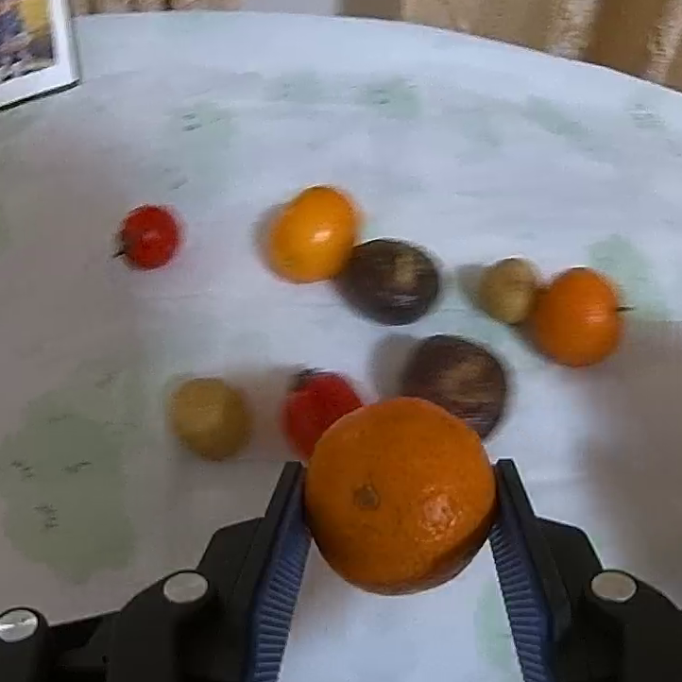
> To nest the tomato at (318, 397) onto the dark brown fruit at (450, 371), which horizontal direction must the tomato at (318, 397) move as the camera sees it: left or right?
right
> Cutting a strip off one side of this photo to lose the tomato at (318, 397) but keep the small tan fruit at (208, 414), which side should I cut, right or left?
right
> Starting at the small tan fruit at (208, 414) and applying the offset to the big orange at (397, 478) twice, on which side of the big orange at (397, 478) do you land, left or right?
right
